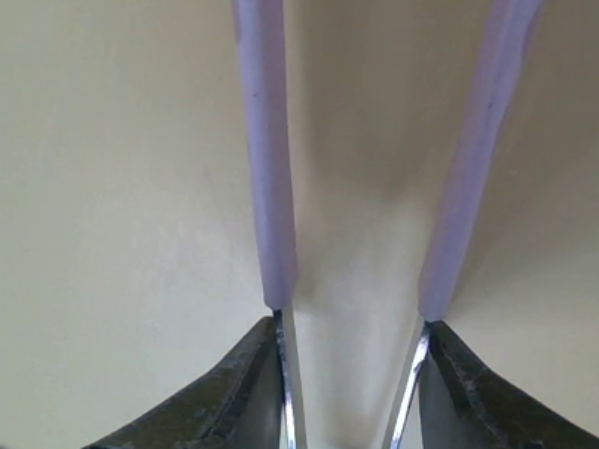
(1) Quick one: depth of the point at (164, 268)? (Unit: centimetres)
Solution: 15.8 centimetres, roughly.
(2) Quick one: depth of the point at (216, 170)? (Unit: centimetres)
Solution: 14.2 centimetres, roughly.
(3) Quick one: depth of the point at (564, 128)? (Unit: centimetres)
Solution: 12.2 centimetres, roughly.
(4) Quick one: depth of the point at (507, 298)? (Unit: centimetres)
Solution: 14.3 centimetres, roughly.
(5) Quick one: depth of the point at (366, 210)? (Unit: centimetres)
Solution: 13.9 centimetres, roughly.
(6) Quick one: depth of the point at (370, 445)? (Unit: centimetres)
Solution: 17.4 centimetres, roughly.
